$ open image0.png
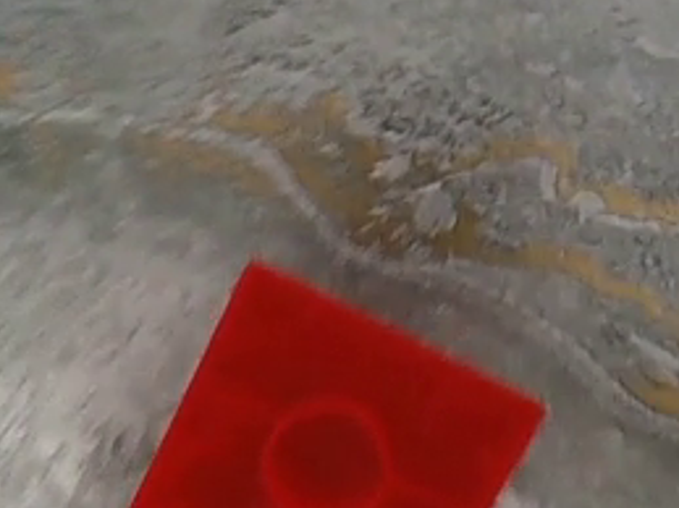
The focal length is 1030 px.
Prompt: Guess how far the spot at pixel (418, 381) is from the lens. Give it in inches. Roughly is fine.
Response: Approximately 4 inches.

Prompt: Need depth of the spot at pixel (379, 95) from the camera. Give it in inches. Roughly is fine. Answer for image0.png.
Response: About 5 inches from the camera.

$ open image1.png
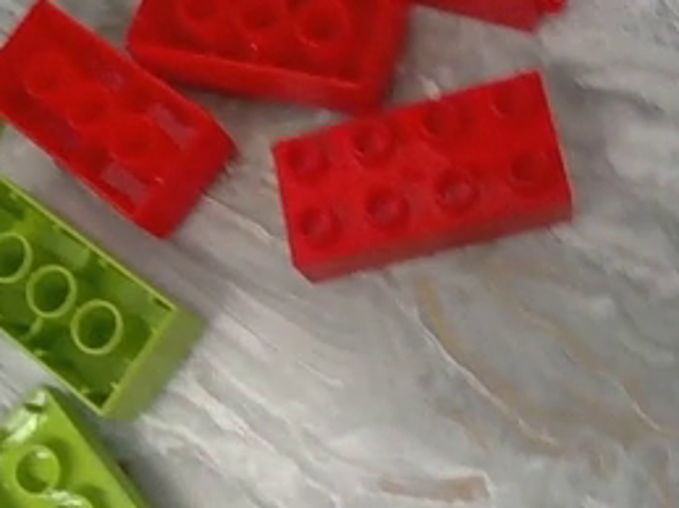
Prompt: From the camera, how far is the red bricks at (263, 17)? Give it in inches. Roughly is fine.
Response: The camera is 10 inches from the red bricks at (263, 17).

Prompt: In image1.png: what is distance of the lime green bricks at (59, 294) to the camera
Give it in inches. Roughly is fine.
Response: Around 10 inches.

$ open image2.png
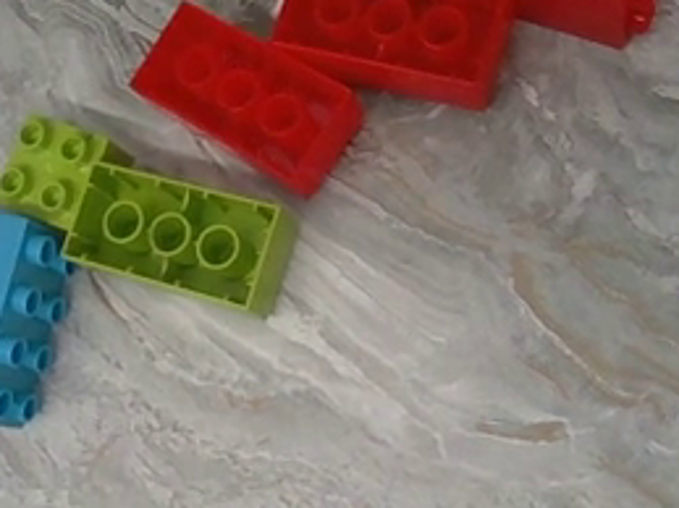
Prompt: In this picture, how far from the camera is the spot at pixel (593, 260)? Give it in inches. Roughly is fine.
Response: About 12 inches from the camera.

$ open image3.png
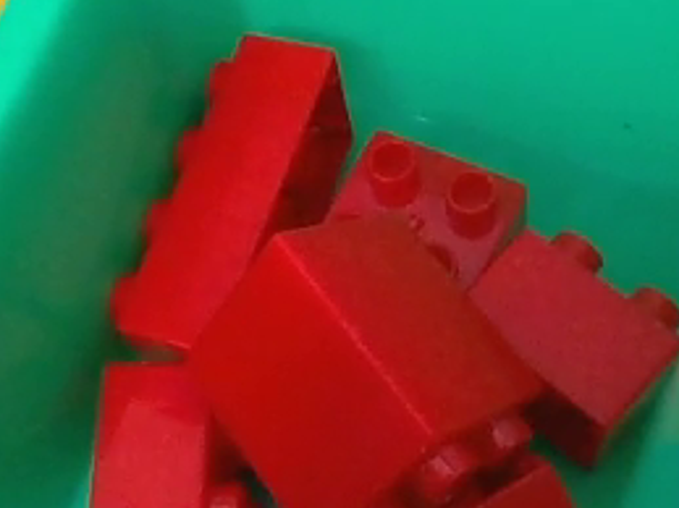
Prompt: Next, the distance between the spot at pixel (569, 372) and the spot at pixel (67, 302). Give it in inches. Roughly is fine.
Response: Best guess: 3 inches.

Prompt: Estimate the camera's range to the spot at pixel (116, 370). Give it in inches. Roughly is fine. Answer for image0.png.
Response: It's about 5 inches away.

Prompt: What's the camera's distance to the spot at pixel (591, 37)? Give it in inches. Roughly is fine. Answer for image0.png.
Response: The spot at pixel (591, 37) sits about 5 inches away.

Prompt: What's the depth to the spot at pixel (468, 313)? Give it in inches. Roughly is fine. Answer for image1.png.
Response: Depth: 10 inches.

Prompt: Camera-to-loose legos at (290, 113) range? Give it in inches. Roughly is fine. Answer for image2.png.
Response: It's about 12 inches away.

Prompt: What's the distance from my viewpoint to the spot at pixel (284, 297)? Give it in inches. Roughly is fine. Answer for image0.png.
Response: About 4 inches.

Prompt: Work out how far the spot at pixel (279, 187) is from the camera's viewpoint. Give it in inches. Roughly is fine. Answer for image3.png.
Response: Around 7 inches.

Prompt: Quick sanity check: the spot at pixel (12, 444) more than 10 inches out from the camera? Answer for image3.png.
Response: No.

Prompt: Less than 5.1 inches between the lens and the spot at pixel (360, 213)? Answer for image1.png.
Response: No.

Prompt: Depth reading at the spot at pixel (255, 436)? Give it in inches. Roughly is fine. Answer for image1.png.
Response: Estimated at 10 inches.

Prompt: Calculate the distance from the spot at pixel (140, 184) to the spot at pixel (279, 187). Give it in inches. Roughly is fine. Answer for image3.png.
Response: ~1 inch

